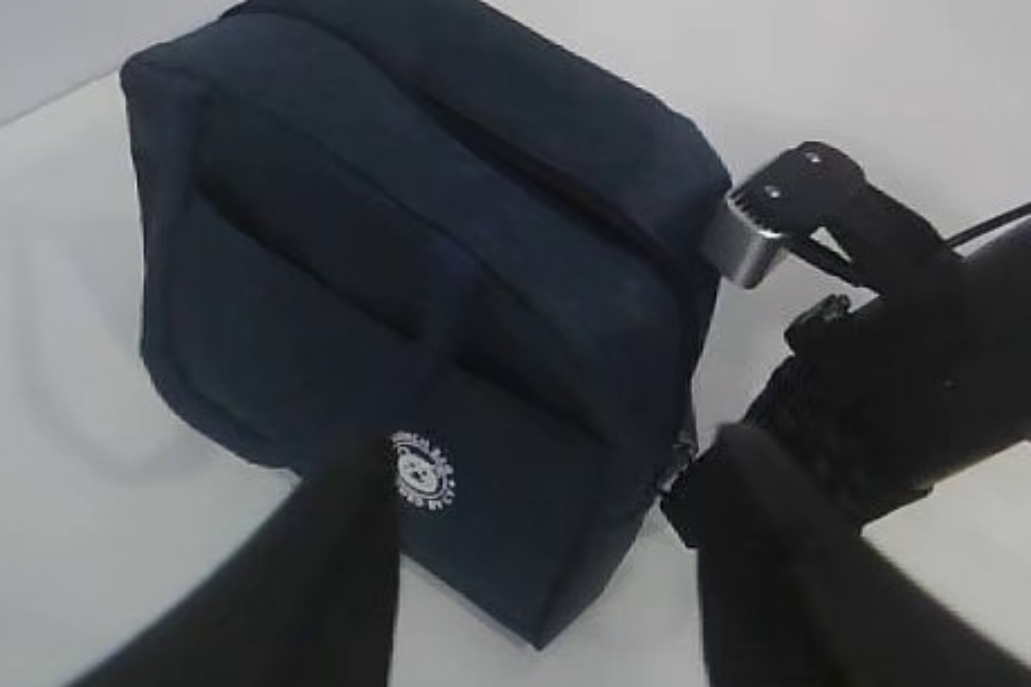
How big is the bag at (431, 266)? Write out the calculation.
True size ≈ 21.7 cm
Edge pixels: (122, 67), (686, 432)
Size in the image = √((686 − 122)² + (432 − 67)²) = 672 px
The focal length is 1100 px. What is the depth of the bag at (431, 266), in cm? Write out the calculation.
Depth = focal length × true size ÷ size in the image = 1100 × 21.7 ÷ 672 = 35.5 cm
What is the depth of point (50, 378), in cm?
49.8
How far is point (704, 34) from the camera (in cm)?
67.9
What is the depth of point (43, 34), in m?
0.566
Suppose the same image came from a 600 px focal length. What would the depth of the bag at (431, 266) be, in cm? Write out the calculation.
Depth = focal length × true size ÷ size in the image = 600 × 21.7 ÷ 672 = 19.4 cm
